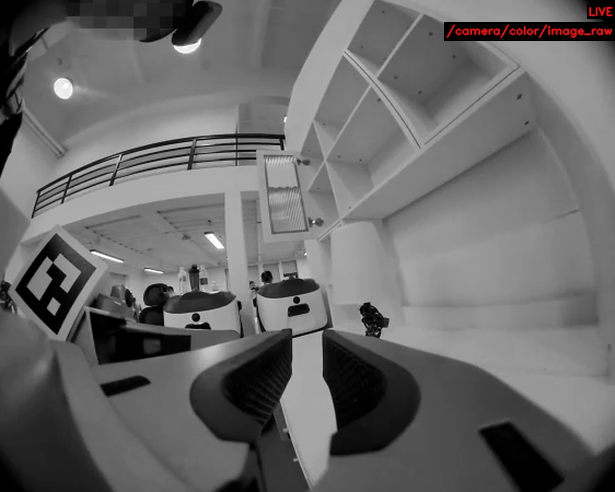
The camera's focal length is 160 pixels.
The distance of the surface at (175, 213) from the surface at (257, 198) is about 5.8 feet.
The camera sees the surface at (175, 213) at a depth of 8.6 feet.
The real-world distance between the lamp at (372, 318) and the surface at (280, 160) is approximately 3.4 feet.
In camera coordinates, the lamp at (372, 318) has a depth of 1.2 feet.
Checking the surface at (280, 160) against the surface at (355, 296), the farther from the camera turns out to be the surface at (280, 160).
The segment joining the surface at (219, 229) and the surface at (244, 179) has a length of 6.1 feet.
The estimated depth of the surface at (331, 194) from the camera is 3.4 feet.
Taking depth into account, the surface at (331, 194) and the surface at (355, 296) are 2.8 feet apart.
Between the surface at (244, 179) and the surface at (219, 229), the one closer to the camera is the surface at (244, 179).
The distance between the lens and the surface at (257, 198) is 7.8 feet.
